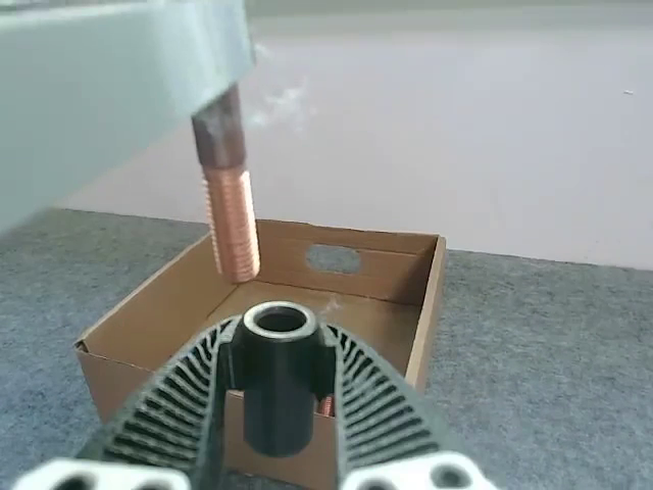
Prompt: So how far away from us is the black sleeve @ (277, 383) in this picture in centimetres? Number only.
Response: 10.9

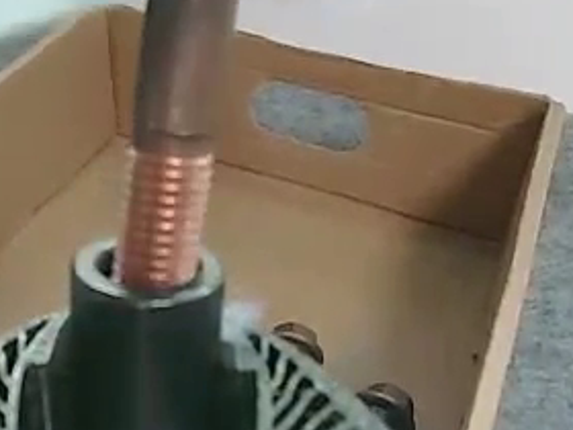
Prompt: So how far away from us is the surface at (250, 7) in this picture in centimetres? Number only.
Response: 48.0

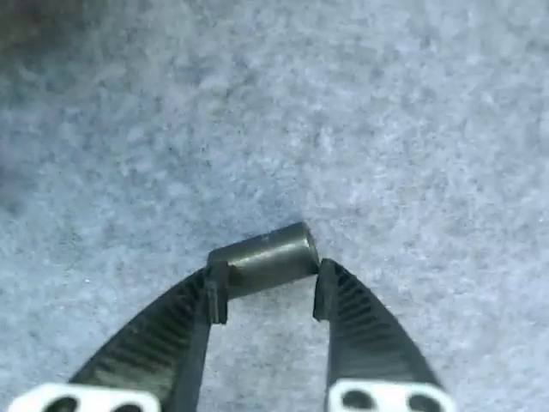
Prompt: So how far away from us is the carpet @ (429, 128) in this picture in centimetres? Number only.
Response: 12.2

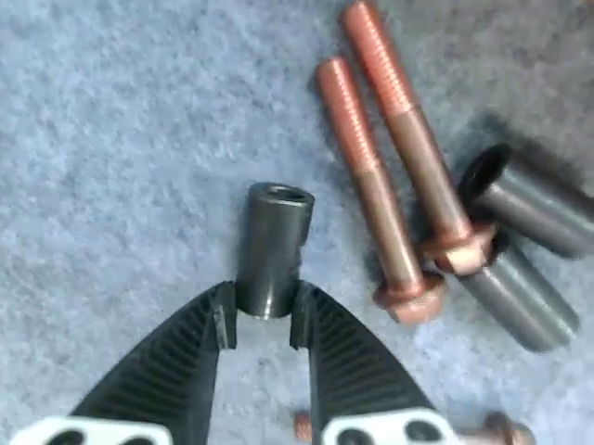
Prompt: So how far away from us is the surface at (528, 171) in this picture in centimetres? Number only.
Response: 10.5

